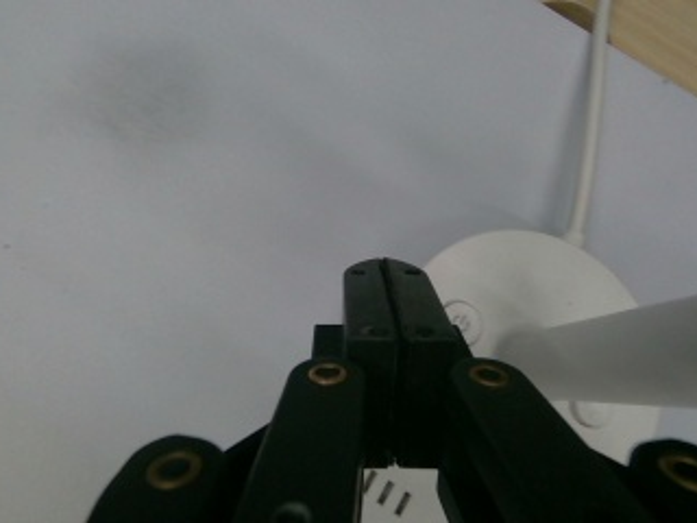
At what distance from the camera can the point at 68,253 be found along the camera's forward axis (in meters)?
0.192

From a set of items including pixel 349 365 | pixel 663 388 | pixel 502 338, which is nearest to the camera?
pixel 349 365

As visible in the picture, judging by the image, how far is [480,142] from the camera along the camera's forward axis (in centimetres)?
22.0

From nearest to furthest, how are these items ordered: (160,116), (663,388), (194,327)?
1. (663,388)
2. (194,327)
3. (160,116)

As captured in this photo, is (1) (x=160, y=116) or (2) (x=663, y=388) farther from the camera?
(1) (x=160, y=116)

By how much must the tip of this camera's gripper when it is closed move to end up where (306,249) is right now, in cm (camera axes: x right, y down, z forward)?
(-2.3, -1.1, 8.8)

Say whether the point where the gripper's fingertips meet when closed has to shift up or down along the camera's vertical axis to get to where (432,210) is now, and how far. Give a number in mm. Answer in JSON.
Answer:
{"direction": "up", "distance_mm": 29}

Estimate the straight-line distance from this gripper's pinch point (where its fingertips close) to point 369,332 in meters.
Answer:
0.032

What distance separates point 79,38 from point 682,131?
0.948 feet

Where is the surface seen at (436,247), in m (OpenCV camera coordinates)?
(0.038, -0.006, 0.205)

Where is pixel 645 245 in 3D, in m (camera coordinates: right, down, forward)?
(0.132, -0.007, 0.214)

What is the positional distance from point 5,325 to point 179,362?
0.234ft

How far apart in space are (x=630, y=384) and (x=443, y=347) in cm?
7.0

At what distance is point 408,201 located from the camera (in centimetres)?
20.9

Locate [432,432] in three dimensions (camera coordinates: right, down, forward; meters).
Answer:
(0.014, 0.028, 0.079)

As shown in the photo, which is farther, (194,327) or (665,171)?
(665,171)

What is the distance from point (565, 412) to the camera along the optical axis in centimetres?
16.4

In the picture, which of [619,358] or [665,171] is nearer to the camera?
[619,358]

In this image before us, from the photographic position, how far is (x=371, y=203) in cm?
20.8

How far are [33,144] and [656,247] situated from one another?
0.916 feet

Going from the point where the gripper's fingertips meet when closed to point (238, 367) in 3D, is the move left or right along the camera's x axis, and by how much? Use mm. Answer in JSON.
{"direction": "left", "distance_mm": 49}

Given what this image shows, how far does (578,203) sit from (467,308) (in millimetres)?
80

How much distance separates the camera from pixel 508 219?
8.33 inches

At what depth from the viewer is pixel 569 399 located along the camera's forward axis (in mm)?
155

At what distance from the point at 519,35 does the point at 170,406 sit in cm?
23.4

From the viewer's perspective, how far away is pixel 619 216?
0.709 ft

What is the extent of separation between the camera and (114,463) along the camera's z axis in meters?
0.174
